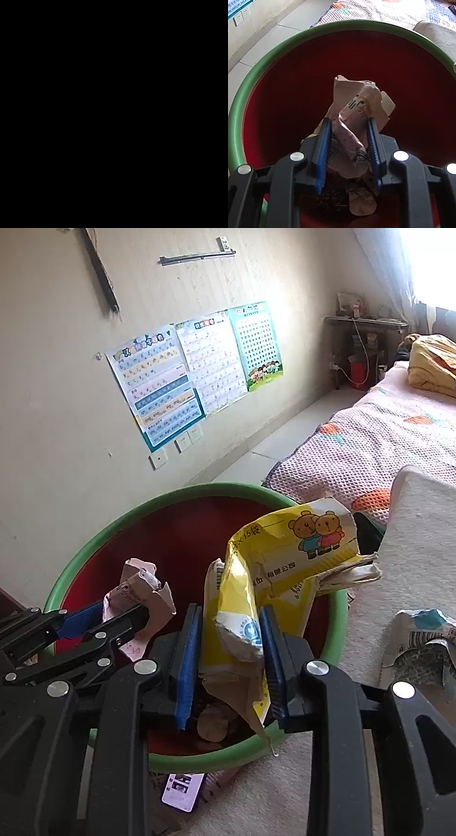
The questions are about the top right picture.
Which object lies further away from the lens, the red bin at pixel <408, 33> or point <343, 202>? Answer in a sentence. Point <343, 202> is the more distant one.
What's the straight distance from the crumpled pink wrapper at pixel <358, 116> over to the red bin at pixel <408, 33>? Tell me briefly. 5.4 inches or so.
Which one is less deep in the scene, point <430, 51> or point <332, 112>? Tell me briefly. Going with point <332, 112>.
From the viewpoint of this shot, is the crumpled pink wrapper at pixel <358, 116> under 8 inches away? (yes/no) yes
